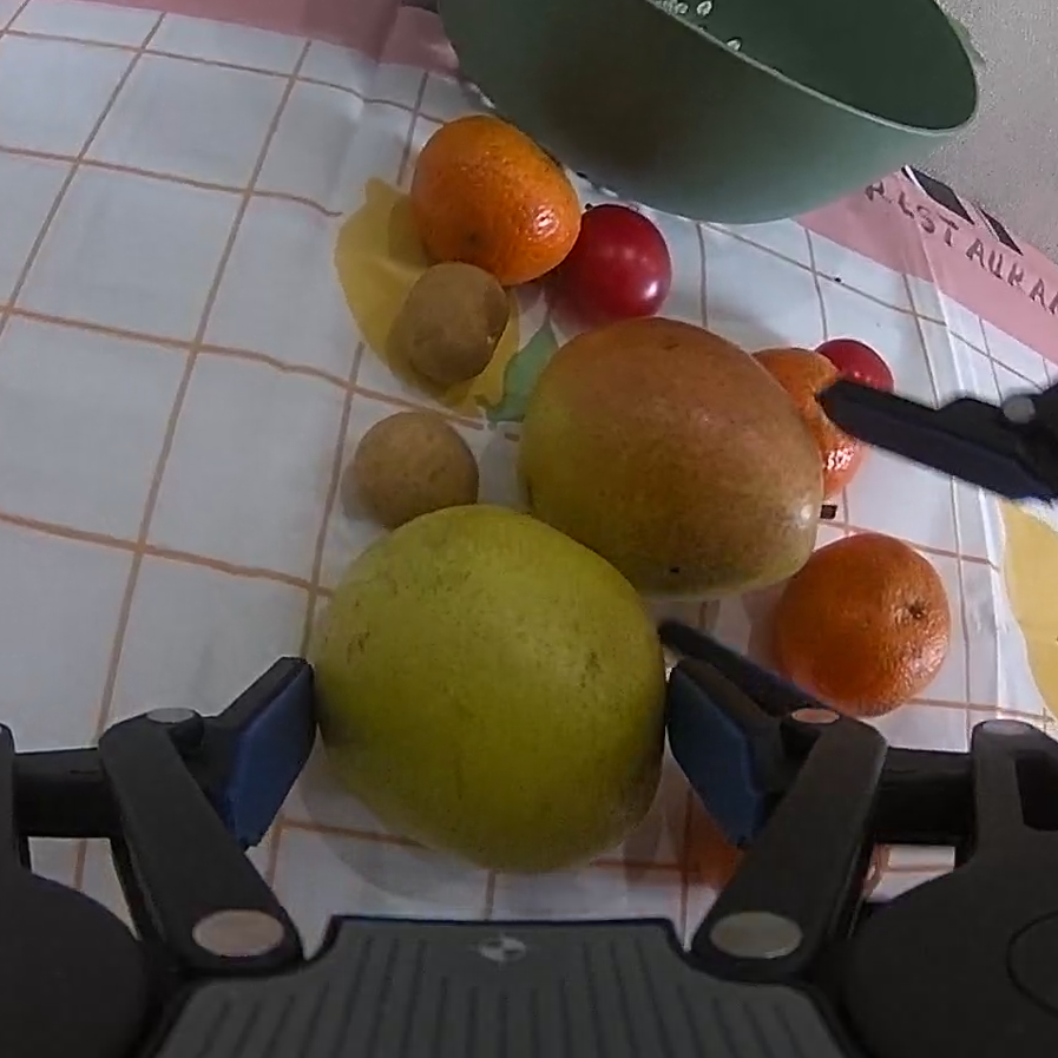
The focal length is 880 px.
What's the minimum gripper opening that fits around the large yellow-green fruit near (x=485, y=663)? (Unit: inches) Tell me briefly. The true width of the large yellow-green fruit near (x=485, y=663) is 2.2 inches.
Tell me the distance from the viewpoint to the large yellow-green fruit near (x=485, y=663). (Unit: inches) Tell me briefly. The camera is separated from the large yellow-green fruit near (x=485, y=663) by 4.9 inches.
